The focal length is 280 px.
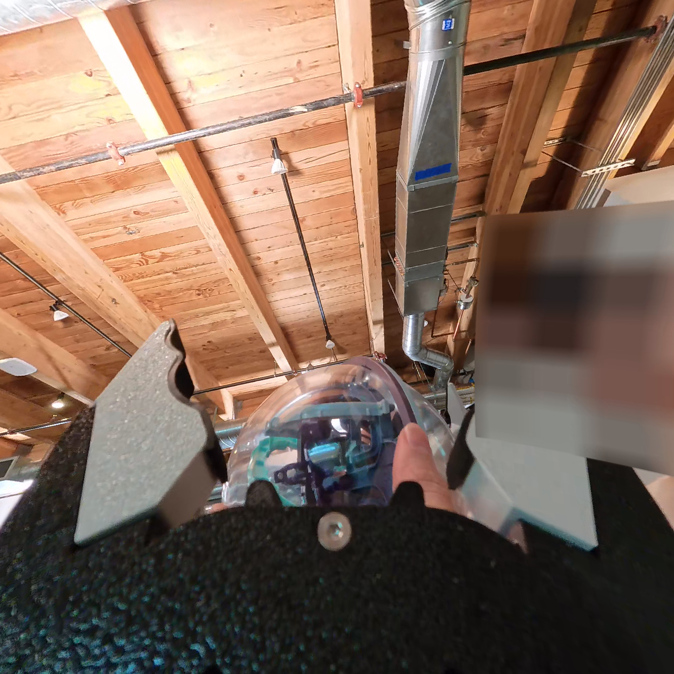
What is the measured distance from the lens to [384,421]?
149 mm

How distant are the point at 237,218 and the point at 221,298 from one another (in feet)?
3.242

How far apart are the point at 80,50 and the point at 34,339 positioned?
2.876 metres

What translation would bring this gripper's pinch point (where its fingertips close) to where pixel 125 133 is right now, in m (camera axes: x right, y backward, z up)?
(-1.460, -1.796, 1.387)

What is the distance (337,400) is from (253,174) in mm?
2573

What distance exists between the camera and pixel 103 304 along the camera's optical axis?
2528 millimetres

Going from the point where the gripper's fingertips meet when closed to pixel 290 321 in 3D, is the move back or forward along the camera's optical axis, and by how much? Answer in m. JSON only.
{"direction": "forward", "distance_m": 3.429}

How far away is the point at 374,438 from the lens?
0.478 ft

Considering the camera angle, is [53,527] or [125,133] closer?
[53,527]

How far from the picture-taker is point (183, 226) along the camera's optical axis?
2.485m

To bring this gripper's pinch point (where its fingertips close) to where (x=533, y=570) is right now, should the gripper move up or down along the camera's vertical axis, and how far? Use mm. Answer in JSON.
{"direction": "down", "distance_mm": 52}

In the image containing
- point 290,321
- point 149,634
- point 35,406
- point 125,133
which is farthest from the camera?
point 35,406

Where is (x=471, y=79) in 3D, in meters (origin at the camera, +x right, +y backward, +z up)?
(0.958, -2.012, 1.832)

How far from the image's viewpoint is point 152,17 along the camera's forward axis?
1584 millimetres

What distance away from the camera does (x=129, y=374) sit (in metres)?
0.090

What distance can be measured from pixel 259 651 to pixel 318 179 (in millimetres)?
2693

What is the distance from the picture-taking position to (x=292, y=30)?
1.700 m

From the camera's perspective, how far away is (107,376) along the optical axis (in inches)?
152.76

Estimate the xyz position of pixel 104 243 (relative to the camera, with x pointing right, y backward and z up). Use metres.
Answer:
(-2.054, -2.494, 0.822)

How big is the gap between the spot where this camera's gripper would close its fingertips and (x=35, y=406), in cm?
596.8

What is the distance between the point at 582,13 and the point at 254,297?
2.847 metres

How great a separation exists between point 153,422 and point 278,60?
248.8cm

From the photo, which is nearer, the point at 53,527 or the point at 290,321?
the point at 53,527

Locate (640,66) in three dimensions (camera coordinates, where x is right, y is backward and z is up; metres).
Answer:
(2.046, -1.907, 1.821)

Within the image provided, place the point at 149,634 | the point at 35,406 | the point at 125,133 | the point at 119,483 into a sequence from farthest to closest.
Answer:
the point at 35,406 → the point at 125,133 → the point at 119,483 → the point at 149,634

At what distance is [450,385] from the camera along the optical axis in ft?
0.880

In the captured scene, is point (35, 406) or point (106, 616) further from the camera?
point (35, 406)
